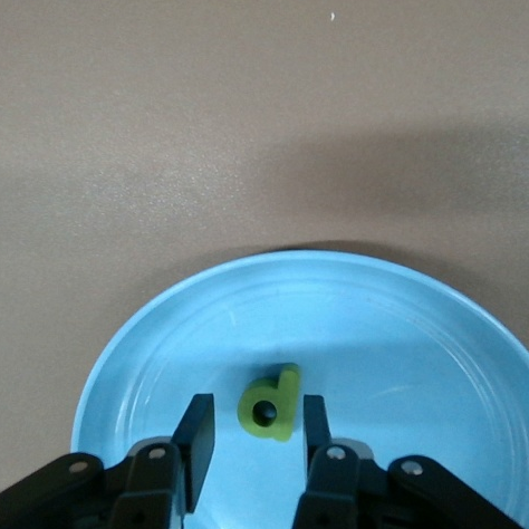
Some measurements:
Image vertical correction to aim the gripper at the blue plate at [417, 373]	Up.
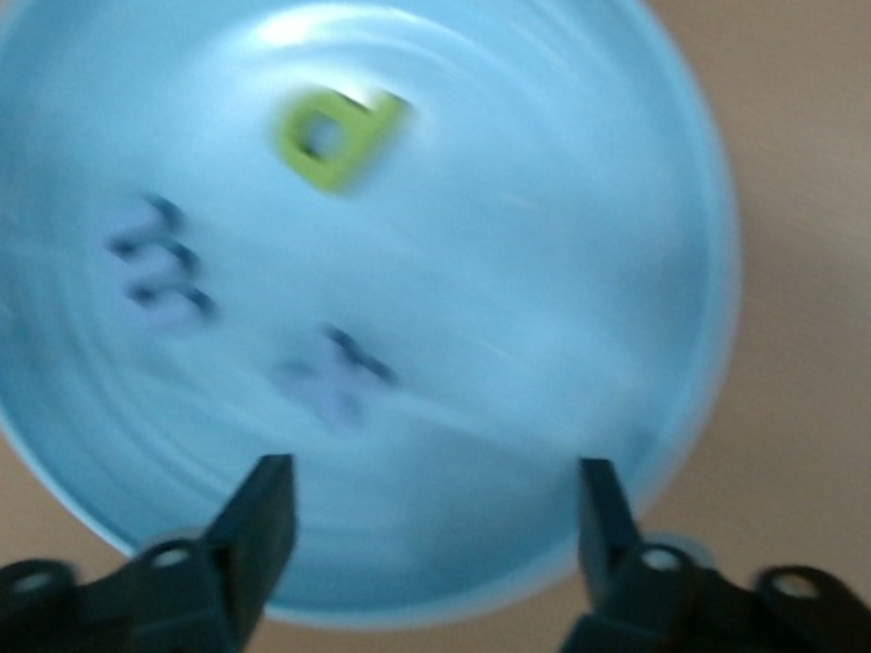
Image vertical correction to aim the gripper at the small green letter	Up.
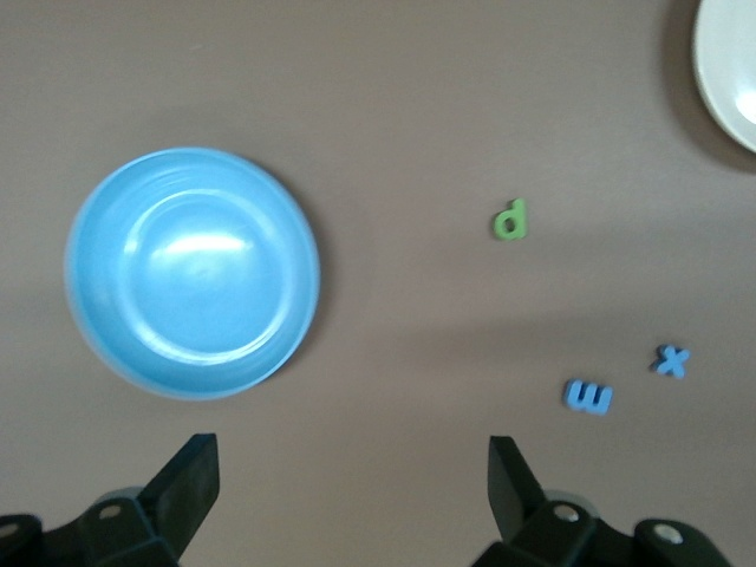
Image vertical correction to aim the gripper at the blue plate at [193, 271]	Up.
